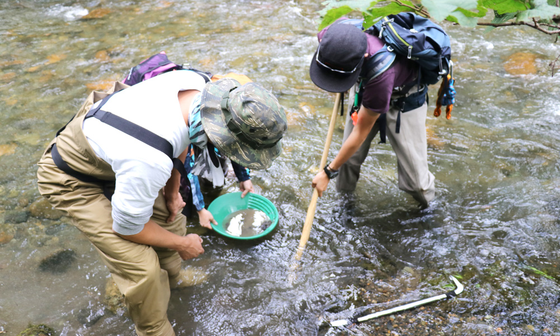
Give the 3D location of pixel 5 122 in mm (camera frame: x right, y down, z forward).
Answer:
(-3028, -503, 4203)

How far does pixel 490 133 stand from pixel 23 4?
852 centimetres

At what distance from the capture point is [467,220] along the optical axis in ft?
10.2

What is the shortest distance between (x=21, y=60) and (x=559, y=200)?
672 cm

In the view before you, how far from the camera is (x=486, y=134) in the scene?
4133 mm

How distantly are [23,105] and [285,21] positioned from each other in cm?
435

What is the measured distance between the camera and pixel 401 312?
7.98 ft

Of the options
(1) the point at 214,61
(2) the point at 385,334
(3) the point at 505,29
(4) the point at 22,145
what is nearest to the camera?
(2) the point at 385,334

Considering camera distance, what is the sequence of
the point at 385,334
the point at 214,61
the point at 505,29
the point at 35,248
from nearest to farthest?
the point at 385,334, the point at 35,248, the point at 214,61, the point at 505,29

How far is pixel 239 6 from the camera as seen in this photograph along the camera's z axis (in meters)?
7.43

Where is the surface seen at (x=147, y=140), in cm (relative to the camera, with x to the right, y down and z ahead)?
(-54, -11, 156)

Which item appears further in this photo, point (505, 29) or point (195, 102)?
point (505, 29)

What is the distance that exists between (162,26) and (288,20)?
221cm

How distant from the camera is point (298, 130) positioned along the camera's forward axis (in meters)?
4.24

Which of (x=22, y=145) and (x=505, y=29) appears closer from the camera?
(x=22, y=145)

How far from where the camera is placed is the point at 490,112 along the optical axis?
447 cm

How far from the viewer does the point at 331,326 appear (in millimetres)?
2398

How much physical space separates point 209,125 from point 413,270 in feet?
6.36

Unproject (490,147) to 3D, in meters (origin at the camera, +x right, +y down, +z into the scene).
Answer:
(2.17, -0.21, 3.94)

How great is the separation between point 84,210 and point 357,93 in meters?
1.75

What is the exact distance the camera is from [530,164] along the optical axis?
3686 millimetres

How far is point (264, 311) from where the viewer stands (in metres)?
2.51

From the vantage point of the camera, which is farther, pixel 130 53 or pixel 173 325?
pixel 130 53
